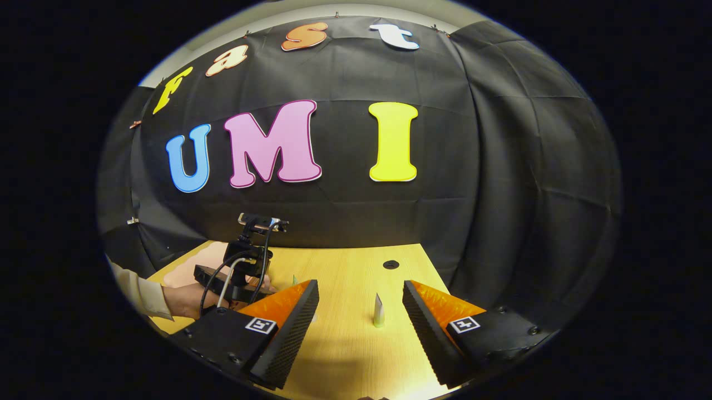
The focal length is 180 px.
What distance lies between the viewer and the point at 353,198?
0.61 m

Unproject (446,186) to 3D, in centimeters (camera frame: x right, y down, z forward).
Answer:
(33.1, -7.9, 59.9)

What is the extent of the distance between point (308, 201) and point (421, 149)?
0.44 metres

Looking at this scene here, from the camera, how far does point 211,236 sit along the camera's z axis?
676 mm

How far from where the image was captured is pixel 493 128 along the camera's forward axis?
0.47 meters

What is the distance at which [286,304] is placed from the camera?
96 mm

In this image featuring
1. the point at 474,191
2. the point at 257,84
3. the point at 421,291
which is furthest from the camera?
the point at 474,191

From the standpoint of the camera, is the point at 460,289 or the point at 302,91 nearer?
the point at 302,91

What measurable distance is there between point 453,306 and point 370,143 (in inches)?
21.37

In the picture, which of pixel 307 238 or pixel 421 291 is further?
pixel 307 238

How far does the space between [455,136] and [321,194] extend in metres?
0.55

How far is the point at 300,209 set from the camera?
2.038 ft

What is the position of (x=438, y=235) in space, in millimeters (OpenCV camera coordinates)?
(337, 140, 673)

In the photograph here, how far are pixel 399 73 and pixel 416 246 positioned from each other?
30.27 inches

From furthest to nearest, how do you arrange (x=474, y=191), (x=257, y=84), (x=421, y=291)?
(x=474, y=191), (x=257, y=84), (x=421, y=291)

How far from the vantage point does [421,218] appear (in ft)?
2.11

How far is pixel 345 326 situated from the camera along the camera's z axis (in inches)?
12.59

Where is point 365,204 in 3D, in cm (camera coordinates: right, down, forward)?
(2.9, -0.2, 61.8)

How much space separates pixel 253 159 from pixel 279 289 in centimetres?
50.0

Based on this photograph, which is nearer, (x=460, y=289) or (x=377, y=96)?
(x=377, y=96)

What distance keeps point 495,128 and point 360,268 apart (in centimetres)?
78.0

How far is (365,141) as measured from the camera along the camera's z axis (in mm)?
536

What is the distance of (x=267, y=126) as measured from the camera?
0.49 m
